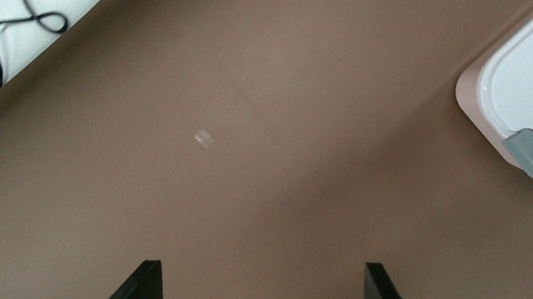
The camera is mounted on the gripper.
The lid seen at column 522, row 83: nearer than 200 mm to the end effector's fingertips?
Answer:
no
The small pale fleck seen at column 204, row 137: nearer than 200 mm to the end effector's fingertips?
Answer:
no
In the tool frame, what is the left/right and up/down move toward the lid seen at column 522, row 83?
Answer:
289 mm right; 109 mm up
